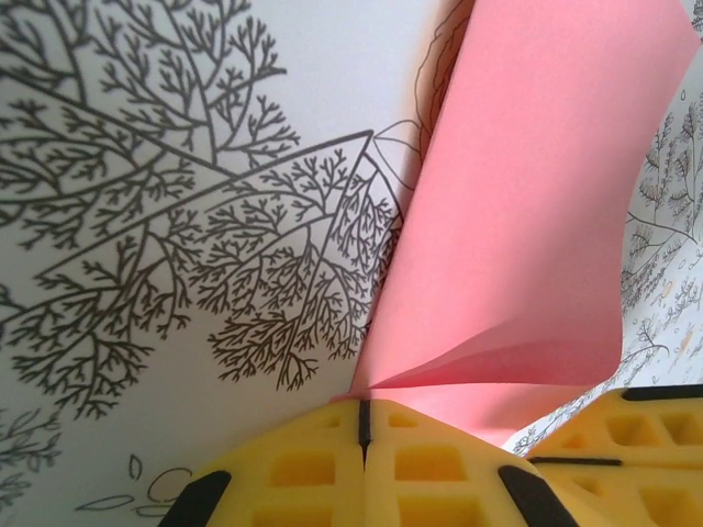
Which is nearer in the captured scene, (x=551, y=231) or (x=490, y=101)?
(x=490, y=101)

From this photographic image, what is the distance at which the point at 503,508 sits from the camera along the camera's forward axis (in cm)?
5.3

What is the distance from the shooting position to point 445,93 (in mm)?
76

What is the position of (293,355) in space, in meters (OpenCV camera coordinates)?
(-0.011, 0.017, 0.078)

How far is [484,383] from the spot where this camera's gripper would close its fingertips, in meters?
0.044

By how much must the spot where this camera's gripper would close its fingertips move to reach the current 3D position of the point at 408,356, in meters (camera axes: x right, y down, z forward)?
(0.010, -0.014, 0.002)

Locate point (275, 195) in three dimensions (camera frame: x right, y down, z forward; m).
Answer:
(-0.012, -0.010, 0.064)

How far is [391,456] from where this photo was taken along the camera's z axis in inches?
2.65

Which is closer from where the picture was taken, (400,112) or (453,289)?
(400,112)

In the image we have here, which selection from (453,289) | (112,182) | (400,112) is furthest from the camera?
(453,289)

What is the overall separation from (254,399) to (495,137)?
7.0 centimetres

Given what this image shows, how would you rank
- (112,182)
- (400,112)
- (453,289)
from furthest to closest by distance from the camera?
(453,289)
(400,112)
(112,182)

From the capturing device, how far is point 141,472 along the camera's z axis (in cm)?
6.8

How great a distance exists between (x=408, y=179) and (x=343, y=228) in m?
0.016

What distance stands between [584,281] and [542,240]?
3.5 cm

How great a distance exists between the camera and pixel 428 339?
0.323 feet

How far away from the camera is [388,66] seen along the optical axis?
67mm

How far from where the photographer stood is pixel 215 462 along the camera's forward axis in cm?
6.5

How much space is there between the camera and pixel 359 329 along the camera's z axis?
8.5 cm

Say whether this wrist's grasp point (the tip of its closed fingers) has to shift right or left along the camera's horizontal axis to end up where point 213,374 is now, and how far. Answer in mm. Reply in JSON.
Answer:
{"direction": "left", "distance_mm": 25}

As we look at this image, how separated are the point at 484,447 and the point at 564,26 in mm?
86

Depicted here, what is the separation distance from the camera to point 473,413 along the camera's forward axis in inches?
4.87

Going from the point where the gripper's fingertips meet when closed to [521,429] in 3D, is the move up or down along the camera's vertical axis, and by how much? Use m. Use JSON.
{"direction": "down", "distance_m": 0.026}

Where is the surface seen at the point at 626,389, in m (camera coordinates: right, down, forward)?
(0.077, 0.035, 0.120)

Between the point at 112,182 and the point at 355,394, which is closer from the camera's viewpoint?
the point at 112,182

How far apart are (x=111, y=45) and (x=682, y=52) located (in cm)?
14.5

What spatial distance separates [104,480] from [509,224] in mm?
93
